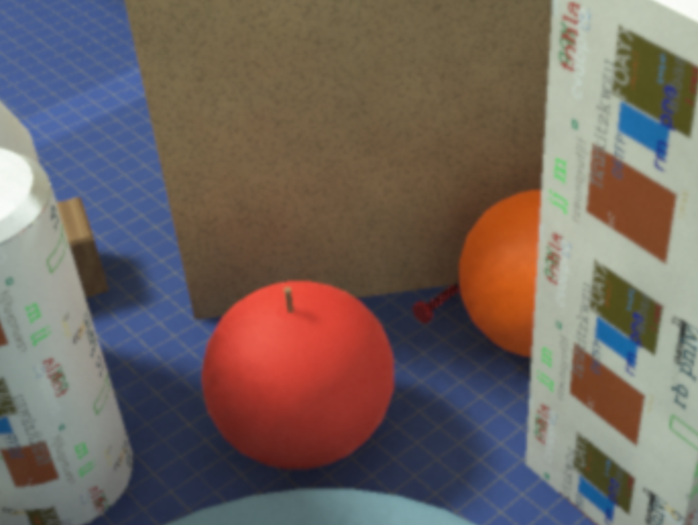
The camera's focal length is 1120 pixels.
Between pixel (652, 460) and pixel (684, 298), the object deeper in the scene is pixel (652, 460).
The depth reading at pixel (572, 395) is 36.7 cm.
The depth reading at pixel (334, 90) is 42.5 cm.
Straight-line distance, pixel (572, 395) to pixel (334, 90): 14.7 cm.
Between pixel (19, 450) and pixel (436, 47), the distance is 20.1 cm.
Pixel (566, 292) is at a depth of 34.4 cm.
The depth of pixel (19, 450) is 37.7 cm.
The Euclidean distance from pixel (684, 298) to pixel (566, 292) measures 5.2 cm.
